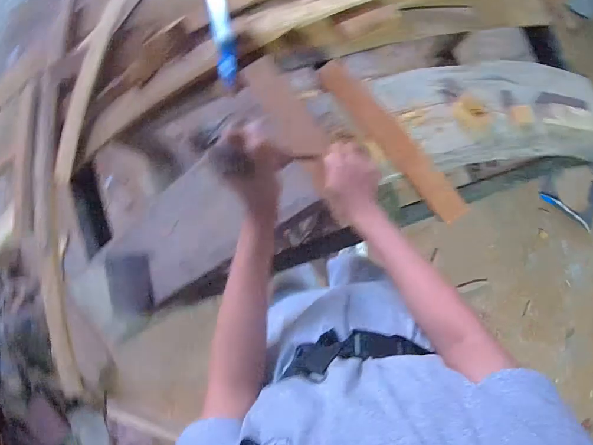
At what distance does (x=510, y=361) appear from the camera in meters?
0.296

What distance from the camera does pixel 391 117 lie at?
498mm

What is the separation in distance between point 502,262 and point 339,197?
3.600ft

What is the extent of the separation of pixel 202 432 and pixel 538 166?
0.762 metres

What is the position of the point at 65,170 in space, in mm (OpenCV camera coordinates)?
(-446, -108, 589)

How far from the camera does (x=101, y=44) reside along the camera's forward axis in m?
0.570

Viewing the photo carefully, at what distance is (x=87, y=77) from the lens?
1.873 feet

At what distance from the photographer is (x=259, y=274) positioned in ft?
1.219

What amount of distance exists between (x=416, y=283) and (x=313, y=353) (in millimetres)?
140

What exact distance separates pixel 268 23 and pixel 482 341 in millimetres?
591

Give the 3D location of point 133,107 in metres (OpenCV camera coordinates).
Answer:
(-0.303, -0.213, 0.597)

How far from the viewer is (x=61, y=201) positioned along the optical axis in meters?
0.589

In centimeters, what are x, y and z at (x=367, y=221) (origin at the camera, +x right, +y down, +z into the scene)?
(8.8, -0.1, 44.7)

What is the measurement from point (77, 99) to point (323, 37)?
47.5cm

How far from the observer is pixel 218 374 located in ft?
1.149

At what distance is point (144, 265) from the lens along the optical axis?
1.800ft

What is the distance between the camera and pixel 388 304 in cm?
42.7
